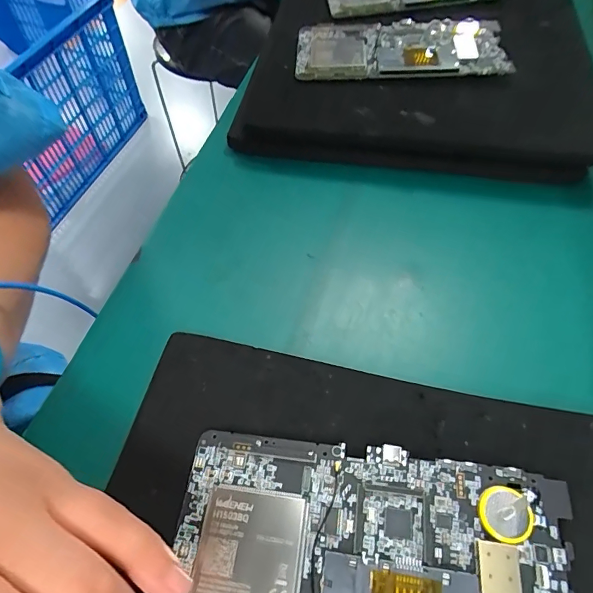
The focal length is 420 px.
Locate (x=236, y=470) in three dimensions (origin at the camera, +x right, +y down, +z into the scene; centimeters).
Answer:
(-2.6, 7.7, 18.5)

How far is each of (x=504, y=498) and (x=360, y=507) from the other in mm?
58

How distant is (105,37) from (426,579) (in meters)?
1.312

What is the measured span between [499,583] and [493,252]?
0.221m

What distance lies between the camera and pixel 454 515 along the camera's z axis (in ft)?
0.559

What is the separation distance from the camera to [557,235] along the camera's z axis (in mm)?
292

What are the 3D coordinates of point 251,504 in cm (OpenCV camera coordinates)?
(-1.8, 8.7, 17.5)

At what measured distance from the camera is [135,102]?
1260mm

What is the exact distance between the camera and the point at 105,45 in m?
1.088

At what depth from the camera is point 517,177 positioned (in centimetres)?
28.4

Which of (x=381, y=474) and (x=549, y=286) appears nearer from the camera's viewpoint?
(x=381, y=474)

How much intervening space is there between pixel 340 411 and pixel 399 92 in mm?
221

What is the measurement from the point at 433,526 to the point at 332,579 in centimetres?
4.5

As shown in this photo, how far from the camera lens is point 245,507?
0.574 feet

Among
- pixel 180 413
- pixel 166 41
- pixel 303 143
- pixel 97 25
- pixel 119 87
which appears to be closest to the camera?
pixel 180 413

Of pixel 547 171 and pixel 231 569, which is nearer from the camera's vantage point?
pixel 231 569

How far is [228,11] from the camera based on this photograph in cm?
67.4

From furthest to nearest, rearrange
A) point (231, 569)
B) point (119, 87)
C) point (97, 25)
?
1. point (119, 87)
2. point (97, 25)
3. point (231, 569)

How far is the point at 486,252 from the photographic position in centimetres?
31.3

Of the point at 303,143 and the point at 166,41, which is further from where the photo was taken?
the point at 166,41

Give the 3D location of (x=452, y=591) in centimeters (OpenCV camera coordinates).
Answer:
(5.7, 10.8, 15.5)

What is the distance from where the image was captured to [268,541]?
168 millimetres

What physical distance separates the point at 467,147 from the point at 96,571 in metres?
0.284
